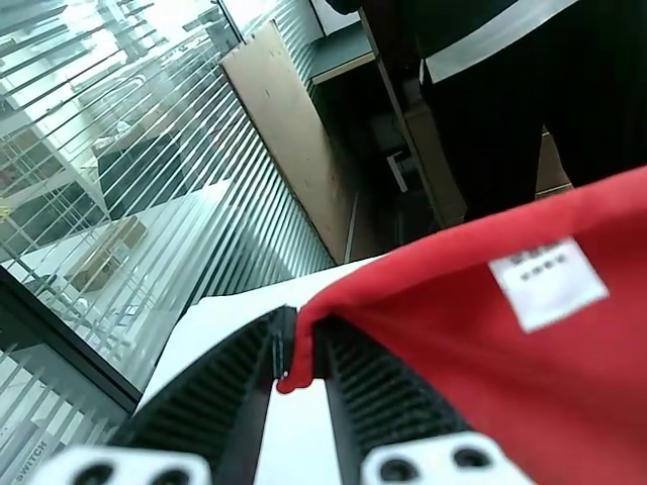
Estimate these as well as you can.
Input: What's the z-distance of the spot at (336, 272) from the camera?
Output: 65.3 centimeters or so.
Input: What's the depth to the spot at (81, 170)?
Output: Close to 72.6 centimeters.
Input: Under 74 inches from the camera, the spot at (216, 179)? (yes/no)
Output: yes
